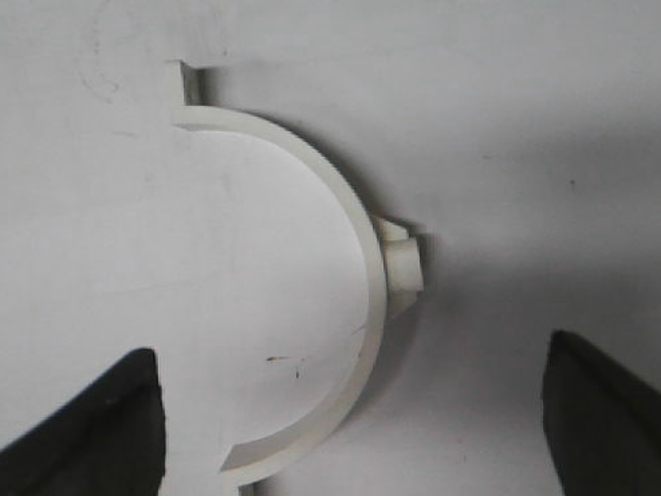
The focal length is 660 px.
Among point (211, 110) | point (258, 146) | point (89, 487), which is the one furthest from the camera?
point (258, 146)

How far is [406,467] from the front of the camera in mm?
234

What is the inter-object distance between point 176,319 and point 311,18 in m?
0.116

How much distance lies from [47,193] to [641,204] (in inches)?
8.15

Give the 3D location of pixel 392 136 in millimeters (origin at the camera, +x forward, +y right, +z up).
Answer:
(228, 22, 39)

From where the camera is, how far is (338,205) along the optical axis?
0.758 feet

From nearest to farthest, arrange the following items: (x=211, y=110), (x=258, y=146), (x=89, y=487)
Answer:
(x=89, y=487) → (x=211, y=110) → (x=258, y=146)

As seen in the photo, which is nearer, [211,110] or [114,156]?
[211,110]

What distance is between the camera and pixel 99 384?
10.1 cm

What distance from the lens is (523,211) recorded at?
22.6 cm

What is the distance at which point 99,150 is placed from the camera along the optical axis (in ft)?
0.774

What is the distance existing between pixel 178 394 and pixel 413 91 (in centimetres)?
13.5

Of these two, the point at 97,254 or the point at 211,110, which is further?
the point at 97,254

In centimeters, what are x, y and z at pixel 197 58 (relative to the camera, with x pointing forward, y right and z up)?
(23.2, -4.7, 6.7)

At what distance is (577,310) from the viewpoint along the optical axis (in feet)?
0.744

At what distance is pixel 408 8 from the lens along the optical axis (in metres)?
0.225

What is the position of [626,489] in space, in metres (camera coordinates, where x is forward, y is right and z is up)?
(0.087, 0.038, -0.031)

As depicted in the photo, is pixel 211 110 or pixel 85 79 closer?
pixel 211 110

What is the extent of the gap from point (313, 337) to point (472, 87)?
0.103 metres

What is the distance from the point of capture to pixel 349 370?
8.93 inches

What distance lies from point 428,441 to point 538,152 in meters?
0.107

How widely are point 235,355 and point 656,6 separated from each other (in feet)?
0.619

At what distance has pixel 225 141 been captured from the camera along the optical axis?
23.3 centimetres
